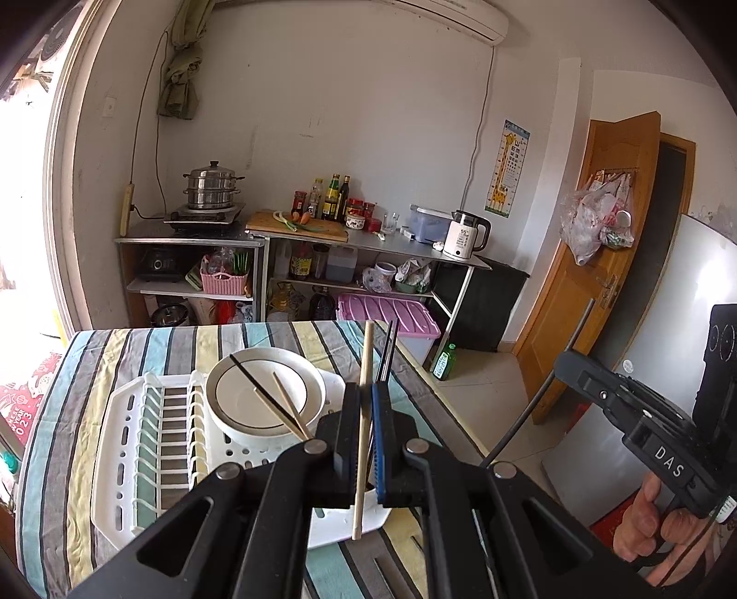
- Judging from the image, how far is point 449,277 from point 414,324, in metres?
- approx. 0.40 metres
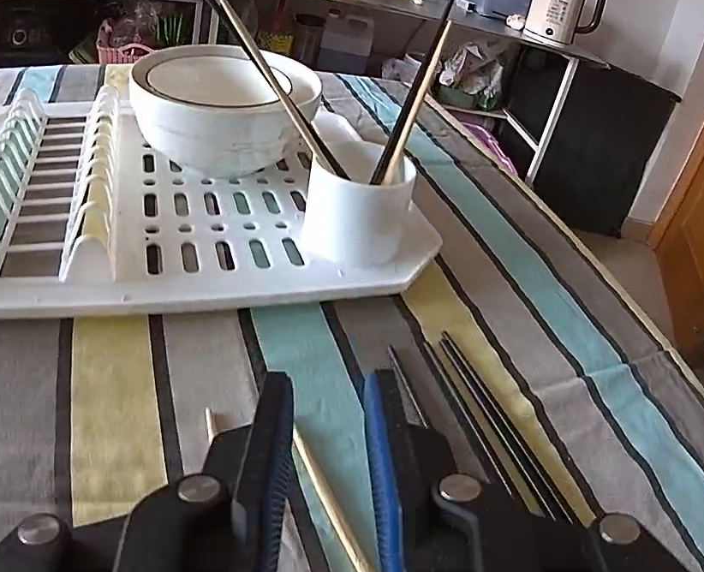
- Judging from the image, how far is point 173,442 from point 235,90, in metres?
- approx. 0.30 metres
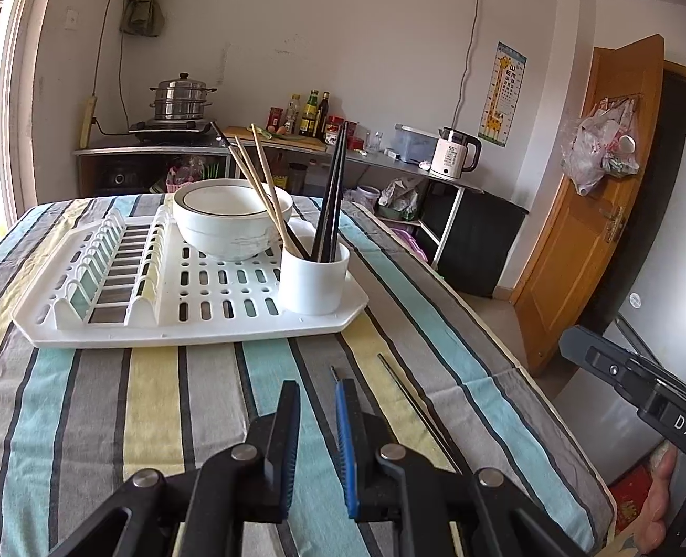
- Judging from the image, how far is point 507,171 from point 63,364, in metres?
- approx. 2.30 metres
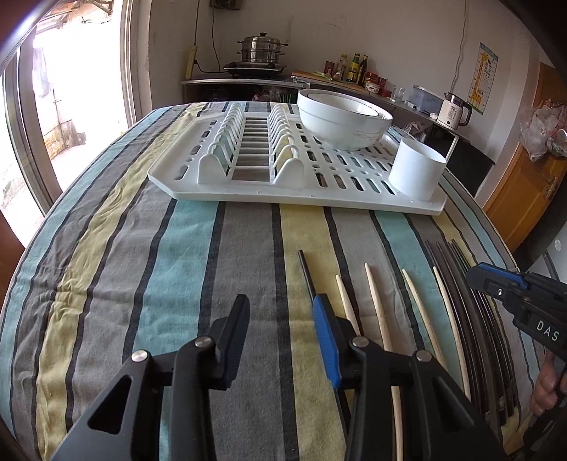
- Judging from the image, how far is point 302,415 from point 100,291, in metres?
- approx. 0.17 metres
